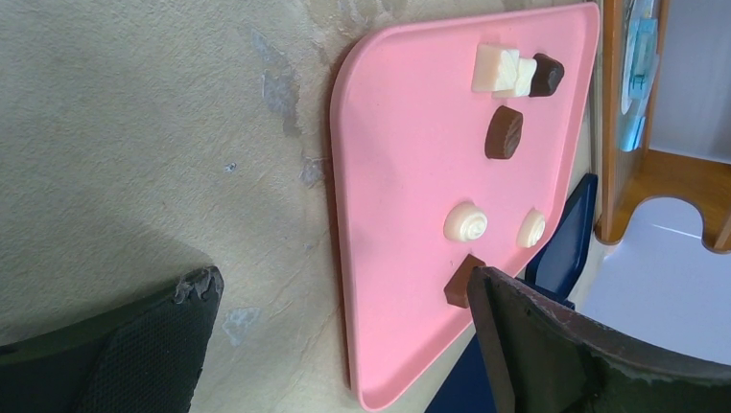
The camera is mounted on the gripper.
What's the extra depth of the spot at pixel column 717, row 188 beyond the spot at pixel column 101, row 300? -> 47.8cm
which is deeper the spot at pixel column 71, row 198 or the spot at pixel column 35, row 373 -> the spot at pixel column 71, row 198
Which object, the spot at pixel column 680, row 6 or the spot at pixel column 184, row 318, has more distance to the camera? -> the spot at pixel column 680, row 6
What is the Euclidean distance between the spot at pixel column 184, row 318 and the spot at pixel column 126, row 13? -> 8.4cm
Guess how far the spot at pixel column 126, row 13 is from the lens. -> 10.7cm
